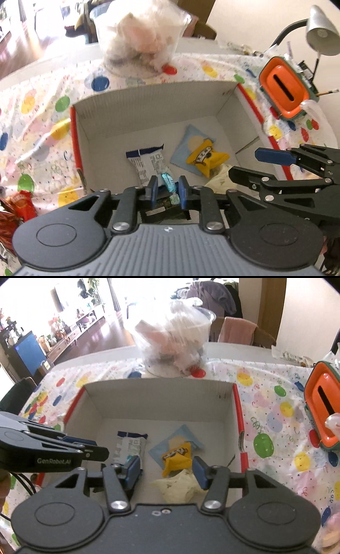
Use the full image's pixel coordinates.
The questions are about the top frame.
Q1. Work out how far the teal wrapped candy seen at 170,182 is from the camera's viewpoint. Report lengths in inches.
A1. 9.2 in.

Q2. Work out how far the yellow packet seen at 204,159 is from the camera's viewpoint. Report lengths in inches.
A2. 10.1 in.

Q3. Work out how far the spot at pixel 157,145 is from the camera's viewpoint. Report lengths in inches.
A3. 11.3 in.

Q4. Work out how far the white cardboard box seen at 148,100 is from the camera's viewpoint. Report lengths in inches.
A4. 9.1 in.

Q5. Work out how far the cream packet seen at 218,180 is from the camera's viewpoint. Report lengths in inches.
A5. 9.3 in.

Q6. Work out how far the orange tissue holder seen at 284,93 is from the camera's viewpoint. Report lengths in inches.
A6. 14.6 in.

